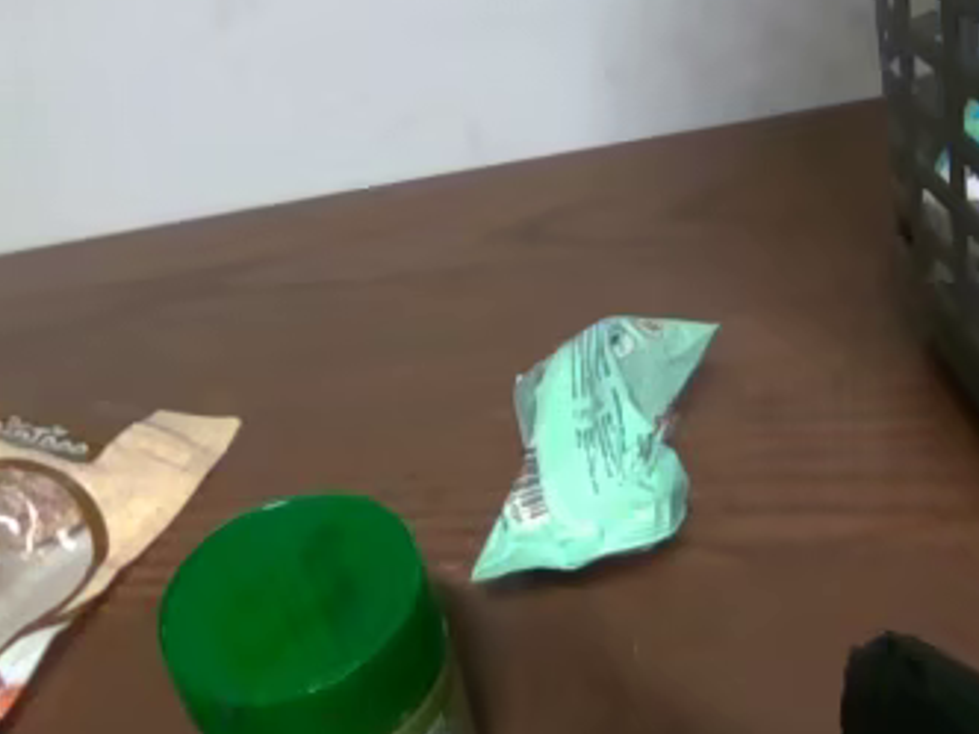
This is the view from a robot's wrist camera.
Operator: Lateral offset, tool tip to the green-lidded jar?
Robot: Just about 1.5 centimeters to the left.
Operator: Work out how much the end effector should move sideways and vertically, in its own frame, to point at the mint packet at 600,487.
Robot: The gripper should go 6.9 centimeters to the right and 9.6 centimeters down.
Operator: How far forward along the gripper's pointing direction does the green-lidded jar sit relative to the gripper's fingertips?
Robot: That'd be 9.1 centimeters.
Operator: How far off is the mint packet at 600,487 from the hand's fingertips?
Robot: 21.0 centimeters from the fingertips.
